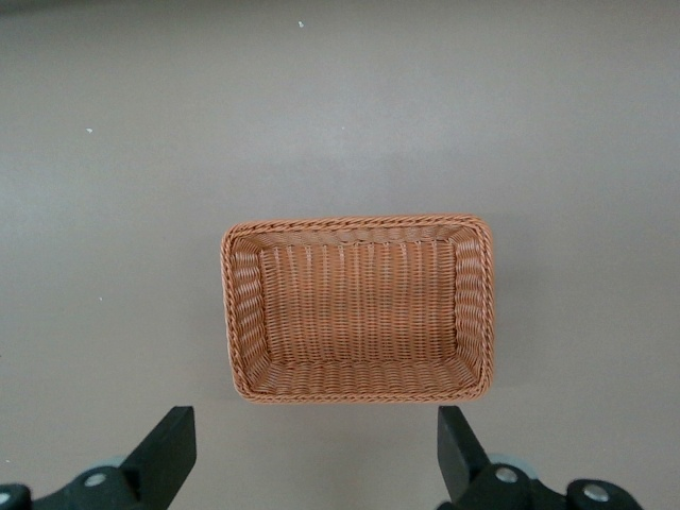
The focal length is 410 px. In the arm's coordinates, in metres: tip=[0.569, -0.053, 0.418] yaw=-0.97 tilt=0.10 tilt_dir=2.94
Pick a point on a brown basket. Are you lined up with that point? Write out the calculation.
Brown basket: pixel (347, 308)
Where the gripper would land: (356, 257)
Gap right in the picture: about -0.014 m
Gap up in the picture: about -0.073 m
Picture right, in the arm's axes = (cos(yaw), sin(yaw)) = (cos(-0.97), sin(-0.97)) = (0.565, -0.825)
Picture up, in the arm's axes = (-sin(yaw), cos(yaw)) = (0.825, 0.565)
Move = gap right * picture right + gap up * picture up = -0.014 * (0.565, -0.825) + (-0.073) * (0.825, 0.565) = (-0.068, -0.030) m
New position = tip + move = (0.569, -0.053) + (-0.068, -0.030) = (0.501, -0.083) m
Distance to move = sqrt((-0.068)^2 + (-0.030)^2) = 0.074 m
Lined up (within 0.02 m)? 0.074 >= 0.02, so no
